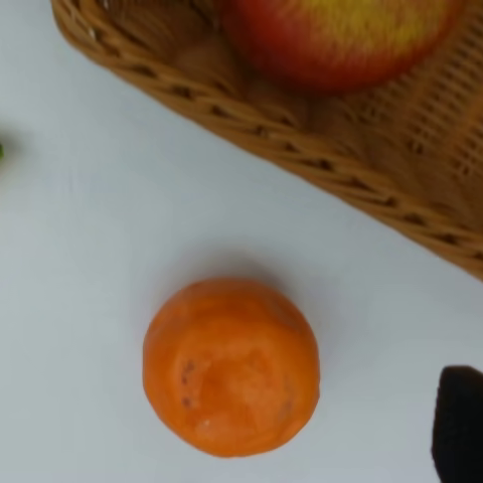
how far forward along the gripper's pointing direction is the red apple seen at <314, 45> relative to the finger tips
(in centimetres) ~8.8 cm
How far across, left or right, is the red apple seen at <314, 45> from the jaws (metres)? 0.034 m right
